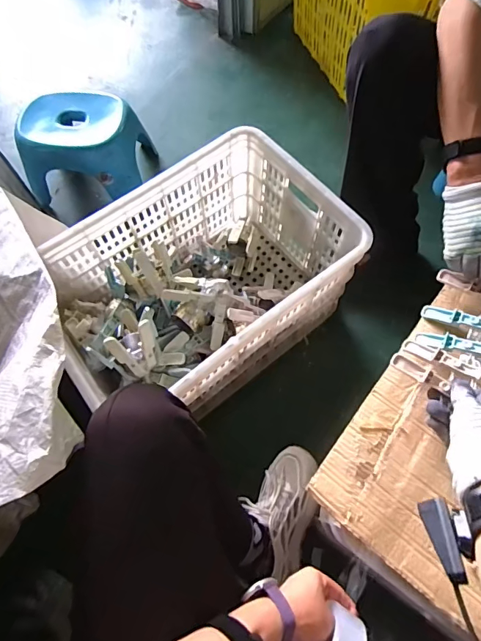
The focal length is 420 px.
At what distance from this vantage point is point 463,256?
59.2cm

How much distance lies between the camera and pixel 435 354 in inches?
22.88

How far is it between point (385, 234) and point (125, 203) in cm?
53.9

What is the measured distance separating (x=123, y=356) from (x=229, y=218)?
474 millimetres

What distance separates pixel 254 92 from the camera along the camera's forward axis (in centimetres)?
123.4

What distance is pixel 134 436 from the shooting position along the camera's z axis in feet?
1.516

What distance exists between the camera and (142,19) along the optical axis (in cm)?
135.5

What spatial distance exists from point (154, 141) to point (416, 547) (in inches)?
41.46

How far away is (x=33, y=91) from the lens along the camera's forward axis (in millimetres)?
1159

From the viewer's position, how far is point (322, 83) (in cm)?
128.1

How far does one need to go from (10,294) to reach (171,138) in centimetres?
76.7

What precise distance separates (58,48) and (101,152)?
579 millimetres

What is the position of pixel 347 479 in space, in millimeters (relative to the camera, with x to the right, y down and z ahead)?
(138, 203, 564)

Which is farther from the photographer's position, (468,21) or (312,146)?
(312,146)

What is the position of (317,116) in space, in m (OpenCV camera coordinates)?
(0.231, -0.621, 1.227)

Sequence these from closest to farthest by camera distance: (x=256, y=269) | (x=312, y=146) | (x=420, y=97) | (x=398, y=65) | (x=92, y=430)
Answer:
1. (x=92, y=430)
2. (x=398, y=65)
3. (x=420, y=97)
4. (x=256, y=269)
5. (x=312, y=146)

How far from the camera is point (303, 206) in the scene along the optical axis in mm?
823

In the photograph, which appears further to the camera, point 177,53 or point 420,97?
point 177,53

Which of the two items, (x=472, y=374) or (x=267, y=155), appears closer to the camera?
(x=472, y=374)

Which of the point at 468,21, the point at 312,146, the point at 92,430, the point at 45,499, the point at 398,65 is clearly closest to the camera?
the point at 92,430

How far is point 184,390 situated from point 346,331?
1.517 feet

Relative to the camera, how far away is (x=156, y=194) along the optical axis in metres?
0.772

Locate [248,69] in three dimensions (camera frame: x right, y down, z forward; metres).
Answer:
(0.023, -0.802, 1.276)
